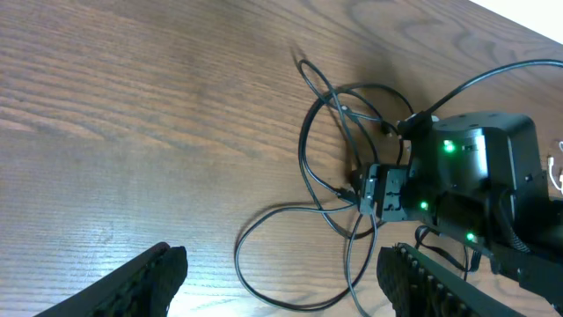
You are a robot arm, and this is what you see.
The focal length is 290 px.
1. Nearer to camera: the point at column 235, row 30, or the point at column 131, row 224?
the point at column 131, row 224
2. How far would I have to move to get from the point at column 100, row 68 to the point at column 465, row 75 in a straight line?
59.4 cm
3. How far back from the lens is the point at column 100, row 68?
31.1 cm
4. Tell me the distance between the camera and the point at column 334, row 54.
42.7 cm
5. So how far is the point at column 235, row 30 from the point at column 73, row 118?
21.4 cm
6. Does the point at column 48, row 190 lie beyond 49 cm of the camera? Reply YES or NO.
NO
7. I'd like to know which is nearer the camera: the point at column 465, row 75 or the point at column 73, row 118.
the point at column 73, row 118
